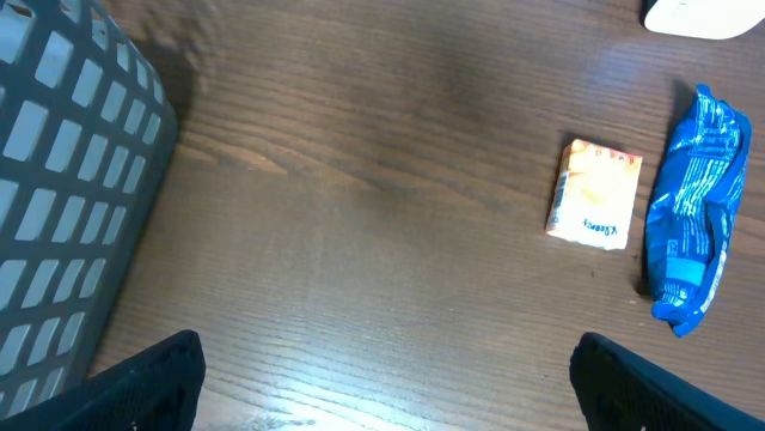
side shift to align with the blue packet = right by 246 mm
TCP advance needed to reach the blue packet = 211 mm
